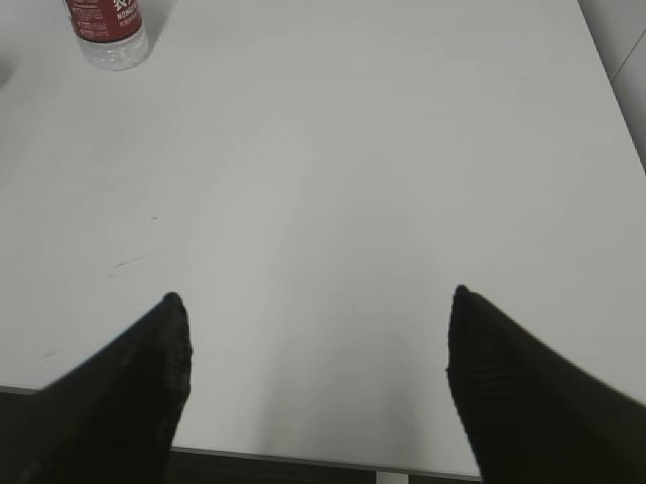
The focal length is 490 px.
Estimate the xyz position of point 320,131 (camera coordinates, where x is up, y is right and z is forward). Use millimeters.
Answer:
(86, -4, 462)

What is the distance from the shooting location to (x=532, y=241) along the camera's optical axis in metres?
0.405

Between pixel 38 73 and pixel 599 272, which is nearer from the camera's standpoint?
pixel 599 272

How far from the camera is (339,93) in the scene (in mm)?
495

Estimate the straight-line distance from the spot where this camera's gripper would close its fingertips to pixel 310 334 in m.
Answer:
0.230

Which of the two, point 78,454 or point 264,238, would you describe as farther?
point 264,238

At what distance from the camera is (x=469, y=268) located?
385mm

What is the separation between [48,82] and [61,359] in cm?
28.4

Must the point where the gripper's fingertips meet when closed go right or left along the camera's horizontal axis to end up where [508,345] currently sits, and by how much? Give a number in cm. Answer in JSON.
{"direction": "right", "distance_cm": 3.5}

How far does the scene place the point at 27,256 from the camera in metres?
0.365

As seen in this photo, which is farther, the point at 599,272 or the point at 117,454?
the point at 599,272

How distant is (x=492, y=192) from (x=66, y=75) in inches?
16.30

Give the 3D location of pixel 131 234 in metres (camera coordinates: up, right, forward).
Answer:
(-0.008, -0.149, 0.382)

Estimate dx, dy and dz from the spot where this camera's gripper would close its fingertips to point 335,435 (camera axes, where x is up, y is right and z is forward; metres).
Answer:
(-0.106, 0.008, 0.188)

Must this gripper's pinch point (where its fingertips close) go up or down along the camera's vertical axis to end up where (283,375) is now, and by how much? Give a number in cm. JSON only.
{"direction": "down", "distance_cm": 7.5}

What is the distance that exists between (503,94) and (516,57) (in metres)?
0.069

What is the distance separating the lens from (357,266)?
380 mm

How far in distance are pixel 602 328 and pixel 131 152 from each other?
39.9 centimetres

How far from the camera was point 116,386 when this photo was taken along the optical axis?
81 mm

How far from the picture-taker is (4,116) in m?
0.444

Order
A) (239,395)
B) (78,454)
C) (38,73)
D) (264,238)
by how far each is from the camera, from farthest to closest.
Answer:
(38,73)
(264,238)
(239,395)
(78,454)

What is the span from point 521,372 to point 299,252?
0.303 m

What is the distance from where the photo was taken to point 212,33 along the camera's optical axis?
1.760ft

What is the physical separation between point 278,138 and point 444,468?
0.295m

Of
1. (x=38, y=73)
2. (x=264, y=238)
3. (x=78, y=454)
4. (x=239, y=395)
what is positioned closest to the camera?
(x=78, y=454)

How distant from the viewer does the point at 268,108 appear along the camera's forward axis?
47.5 centimetres

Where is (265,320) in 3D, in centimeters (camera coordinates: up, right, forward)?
(-6.8, -4.2, 34.9)
